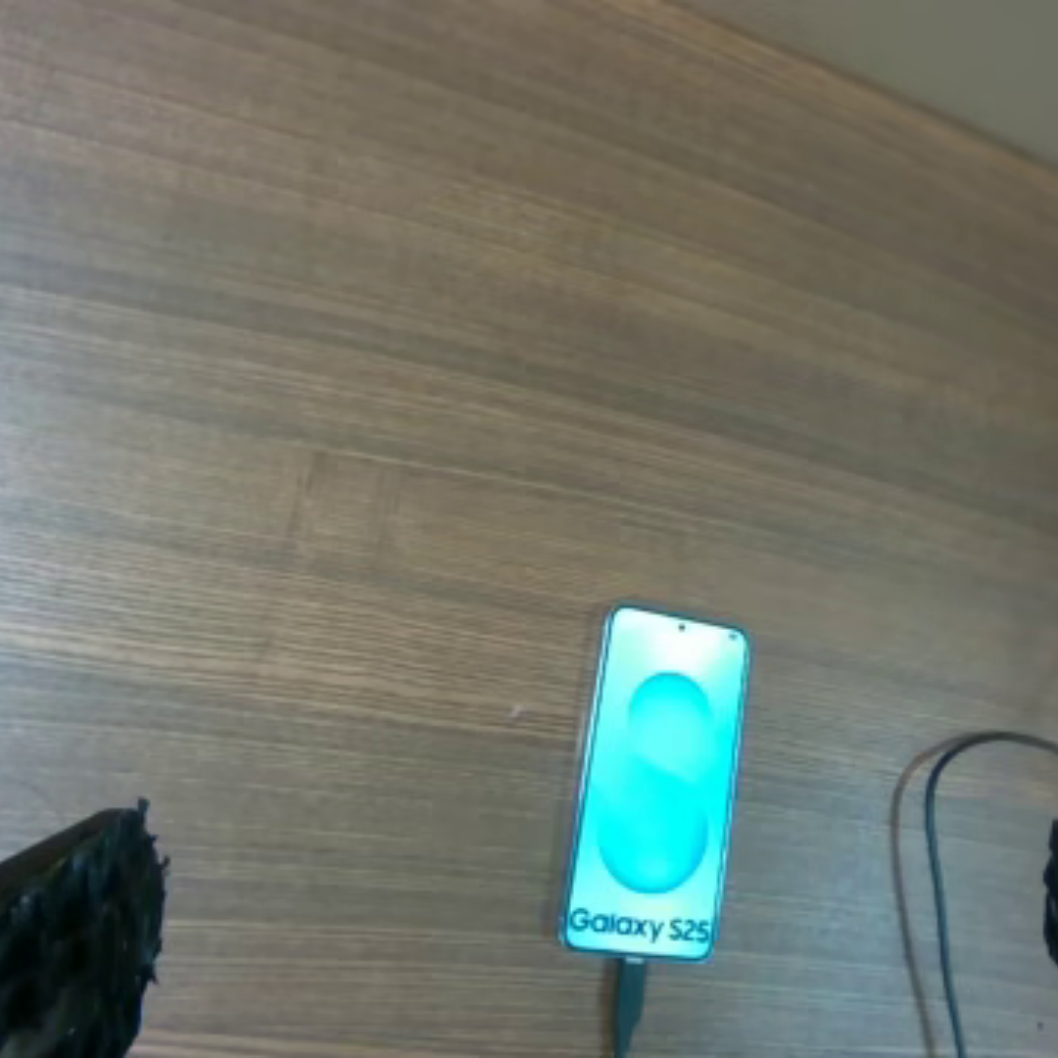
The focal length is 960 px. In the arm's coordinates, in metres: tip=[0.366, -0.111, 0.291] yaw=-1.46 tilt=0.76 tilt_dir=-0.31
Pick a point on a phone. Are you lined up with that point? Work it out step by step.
Phone: pixel (642, 897)
Where the gripper would land if it went straight down: (336, 772)
Offset right in the image ≈ 0.127 m
Offset up in the image ≈ -0.051 m
Image right, in the arm's axes = (cos(yaw), sin(yaw)) = (cos(-1.46), sin(-1.46)) = (0.111, -0.994)
Image up, in the arm's axes = (-sin(yaw), cos(yaw)) = (0.994, 0.111)
Move = offset right × image right + offset up × image up = 0.127 × (0.111, -0.994) + (-0.051) × (0.994, 0.111) = (-0.037, -0.132) m
New position = tip + move = (0.366, -0.111) + (-0.037, -0.132) = (0.329, -0.243) m
Length of the move = √((-0.037)² + (-0.132)²) = 0.137 m
Lined up (within 0.02 m)? 0.137 ≥ 0.02, so no
